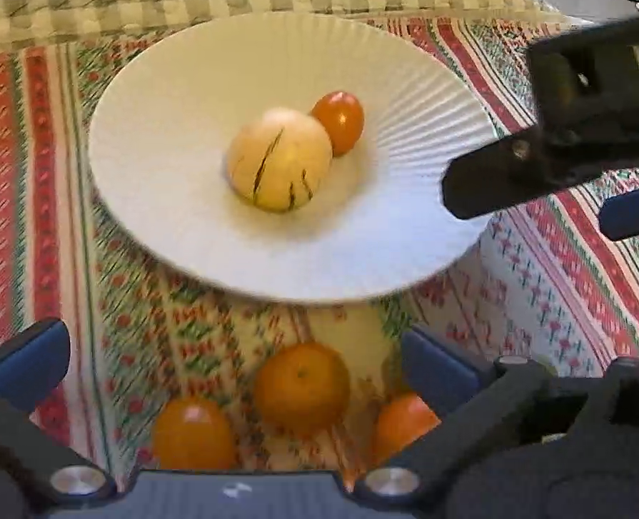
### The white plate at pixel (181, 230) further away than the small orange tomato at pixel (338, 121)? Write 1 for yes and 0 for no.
0

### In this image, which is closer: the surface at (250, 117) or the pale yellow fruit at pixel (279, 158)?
pale yellow fruit at pixel (279, 158)

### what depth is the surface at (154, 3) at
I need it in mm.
314

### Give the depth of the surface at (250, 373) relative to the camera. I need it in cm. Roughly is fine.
23

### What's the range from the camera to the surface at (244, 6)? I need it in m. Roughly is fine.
0.34

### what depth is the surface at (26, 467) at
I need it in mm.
60

